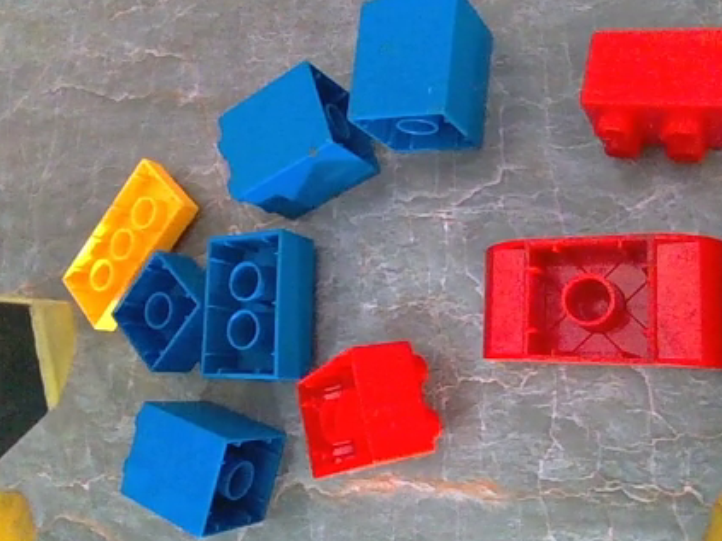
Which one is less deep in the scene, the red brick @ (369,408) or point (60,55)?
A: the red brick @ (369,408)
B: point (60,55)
A
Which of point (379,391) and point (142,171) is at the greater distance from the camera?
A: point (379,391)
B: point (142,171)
B
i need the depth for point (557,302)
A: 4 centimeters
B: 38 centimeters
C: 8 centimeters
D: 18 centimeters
D
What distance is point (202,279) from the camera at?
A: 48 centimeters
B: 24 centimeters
B
